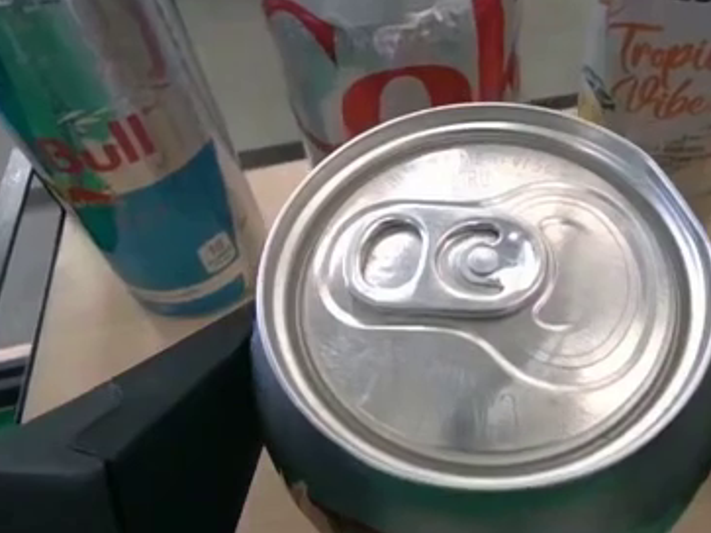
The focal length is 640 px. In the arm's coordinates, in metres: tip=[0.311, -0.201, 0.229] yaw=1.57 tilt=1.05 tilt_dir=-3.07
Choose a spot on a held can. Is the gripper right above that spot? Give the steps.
Held can: at (486, 318)
Going straight down, the gripper lands at: (496, 335)
Error right in the image ≈ -0.001 m
Error up in the image ≈ -0.013 m, after correcting for the viewing angle (in raw pixels, the point is above the landing spot)
Image right, in the arm's axes = (cos(yaw), sin(yaw)) = (cos(1.57), sin(1.57)) = (0.001, 1.000)
Image up, in the arm's axes = (-sin(yaw), cos(yaw)) = (-1.000, 0.001)
Move = error right × image right + error up × image up = -0.001 × (0.001, 1.000) + (-0.013) × (-1.000, 0.001) = (0.013, -0.001) m
Goal = tip + move = (0.311, -0.201) + (0.013, -0.001) = (0.324, -0.202) m
Length of the move = √(0.013² + (-0.001)²) = 0.013 m
Lined up (within 0.02 m)? 0.013 < 0.02, so yes
